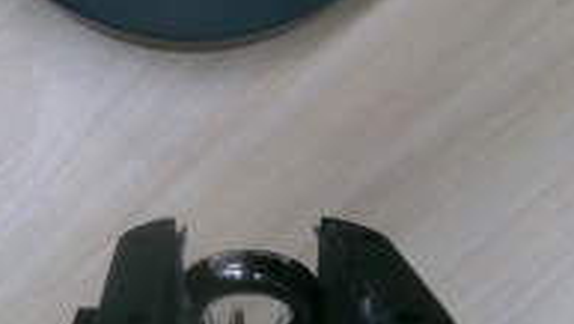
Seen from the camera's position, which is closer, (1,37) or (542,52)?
(1,37)

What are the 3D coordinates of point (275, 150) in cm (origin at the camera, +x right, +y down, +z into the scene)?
(-0.5, -0.4, 21.3)

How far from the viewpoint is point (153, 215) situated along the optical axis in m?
0.207

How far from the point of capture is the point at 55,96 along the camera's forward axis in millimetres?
201

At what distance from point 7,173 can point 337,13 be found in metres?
0.117

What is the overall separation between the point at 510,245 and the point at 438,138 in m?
0.044

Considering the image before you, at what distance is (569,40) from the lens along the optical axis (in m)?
0.227

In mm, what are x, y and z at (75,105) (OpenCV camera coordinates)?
(-68, -18, 202)

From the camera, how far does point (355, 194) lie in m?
0.218

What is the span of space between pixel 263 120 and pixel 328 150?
23mm

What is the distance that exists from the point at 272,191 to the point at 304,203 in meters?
0.012

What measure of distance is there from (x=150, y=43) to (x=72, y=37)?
26mm

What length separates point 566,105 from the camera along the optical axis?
0.746 ft

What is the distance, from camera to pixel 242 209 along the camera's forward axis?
212 millimetres

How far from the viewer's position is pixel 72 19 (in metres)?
0.198

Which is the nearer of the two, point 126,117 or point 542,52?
point 126,117

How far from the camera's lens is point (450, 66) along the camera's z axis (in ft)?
0.725

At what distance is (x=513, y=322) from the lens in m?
0.228

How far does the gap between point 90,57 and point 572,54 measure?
0.154 m

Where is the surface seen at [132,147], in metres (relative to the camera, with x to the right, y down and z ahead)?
(-0.050, -0.005, 0.206)
